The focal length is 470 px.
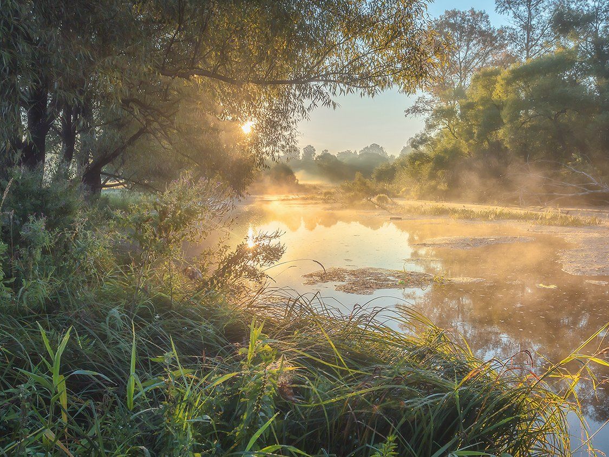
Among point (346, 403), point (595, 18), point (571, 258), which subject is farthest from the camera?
point (595, 18)

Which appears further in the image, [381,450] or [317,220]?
[317,220]

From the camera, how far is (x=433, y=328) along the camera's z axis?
114 inches

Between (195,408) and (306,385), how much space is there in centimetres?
56

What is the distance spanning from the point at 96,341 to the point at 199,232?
8.02 feet

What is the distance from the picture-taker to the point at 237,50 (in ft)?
22.4

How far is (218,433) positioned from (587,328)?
13.0 ft

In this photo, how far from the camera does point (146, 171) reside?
1256 cm

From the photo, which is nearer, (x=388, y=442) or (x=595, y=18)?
(x=388, y=442)

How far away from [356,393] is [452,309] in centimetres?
351

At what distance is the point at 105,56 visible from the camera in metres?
5.43

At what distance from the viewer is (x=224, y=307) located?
10.4 ft

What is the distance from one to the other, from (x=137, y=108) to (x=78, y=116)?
2.34 meters

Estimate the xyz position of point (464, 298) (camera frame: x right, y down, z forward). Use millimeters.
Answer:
(1932, 845, 5597)

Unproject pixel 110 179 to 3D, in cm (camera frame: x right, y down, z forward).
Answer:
(-567, -143, 1403)

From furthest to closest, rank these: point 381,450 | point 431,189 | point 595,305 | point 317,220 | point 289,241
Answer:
point 431,189 > point 317,220 > point 289,241 > point 595,305 > point 381,450

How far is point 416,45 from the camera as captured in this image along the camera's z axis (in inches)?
270

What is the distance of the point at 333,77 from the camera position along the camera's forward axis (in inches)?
276

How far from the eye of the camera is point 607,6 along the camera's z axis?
20.6 meters

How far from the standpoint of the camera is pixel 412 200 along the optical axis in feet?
85.3

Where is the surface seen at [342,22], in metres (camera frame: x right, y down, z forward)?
(0.55, -2.94, 6.70)

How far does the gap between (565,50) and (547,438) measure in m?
23.2

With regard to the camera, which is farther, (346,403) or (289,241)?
(289,241)
